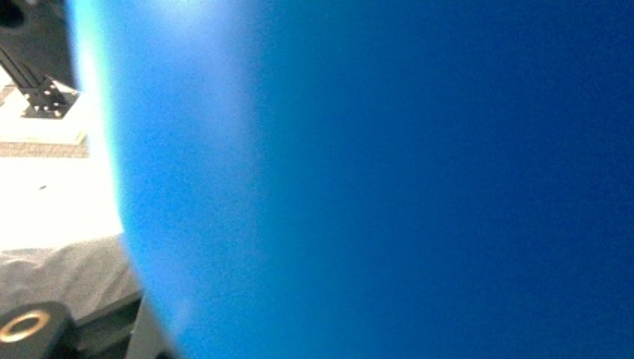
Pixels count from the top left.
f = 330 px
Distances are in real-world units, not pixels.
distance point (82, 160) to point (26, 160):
6.1in
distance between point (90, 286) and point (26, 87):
46.6in
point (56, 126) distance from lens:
42.6in
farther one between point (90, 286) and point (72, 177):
point (72, 177)
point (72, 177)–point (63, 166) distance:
2.3in
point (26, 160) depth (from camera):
38.6in
